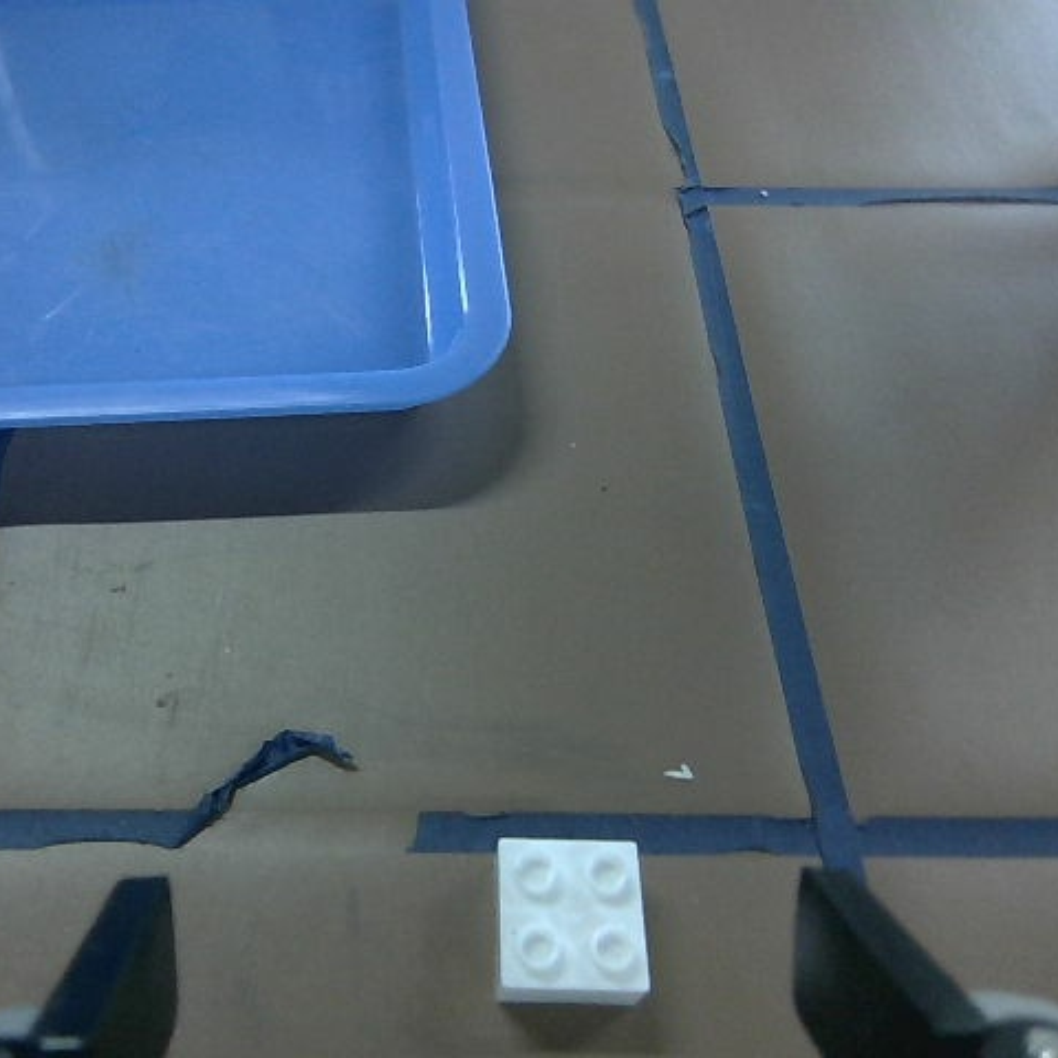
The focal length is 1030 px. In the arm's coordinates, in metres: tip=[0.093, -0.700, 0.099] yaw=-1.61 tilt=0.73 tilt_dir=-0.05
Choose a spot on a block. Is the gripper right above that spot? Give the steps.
Block: at (571, 946)
Where the gripper would land: (457, 1013)
Offset right in the picture ≈ 0.025 m
Offset up in the picture ≈ 0.009 m
Picture right, in the arm's axes = (cos(yaw), sin(yaw)) = (cos(-1.61), sin(-1.61)) = (-0.039, -0.999)
Picture up, in the arm's axes = (-sin(yaw), cos(yaw)) = (0.999, -0.039)
Move = offset right * picture right + offset up * picture up = 0.025 * (-0.039, -0.999) + 0.009 * (0.999, -0.039) = (0.008, -0.025) m
Goal = tip + move = (0.093, -0.700) + (0.008, -0.025) = (0.101, -0.725) m
Distance to move = sqrt(0.008^2 + (-0.025)^2) = 0.026 m
Lined up (within 0.02 m)? 0.026 >= 0.02, so no
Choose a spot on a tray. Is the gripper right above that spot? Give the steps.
Tray: at (5, 210)
Where the gripper would land: (457, 1013)
Offset right in the picture ≈ -0.161 m
Offset up in the picture ≈ 0.281 m
Picture right, in the arm's axes = (cos(yaw), sin(yaw)) = (cos(-1.61), sin(-1.61)) = (-0.039, -0.999)
Picture up, in the arm's axes = (-sin(yaw), cos(yaw)) = (0.999, -0.039)
Move = offset right * picture right + offset up * picture up = -0.161 * (-0.039, -0.999) + 0.281 * (0.999, -0.039) = (0.287, 0.150) m
Goal = tip + move = (0.093, -0.700) + (0.287, 0.150) = (0.380, -0.550) m
Distance to move = sqrt(0.287^2 + 0.150^2) = 0.324 m
Lined up (within 0.02 m)? 0.324 >= 0.02, so no
